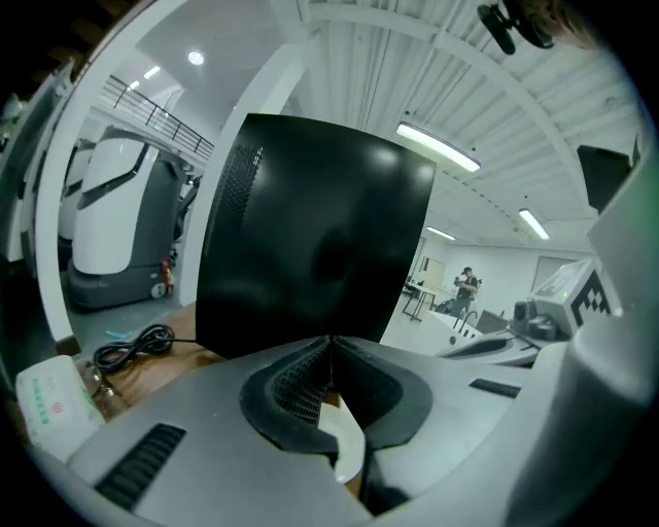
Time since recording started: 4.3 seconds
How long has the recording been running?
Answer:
4.3 seconds
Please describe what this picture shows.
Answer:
A fisheye view from a gripper shows a large glossy black box in front of its jaws, with a coiled black cable, a big white-and-grey machine to the left, and a person in the background of a bright white room.
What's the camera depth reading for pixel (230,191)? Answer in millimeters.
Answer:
392mm
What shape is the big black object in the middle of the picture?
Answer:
It is boxy, with a roughly rectangular face.
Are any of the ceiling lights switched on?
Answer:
Yes, they are.
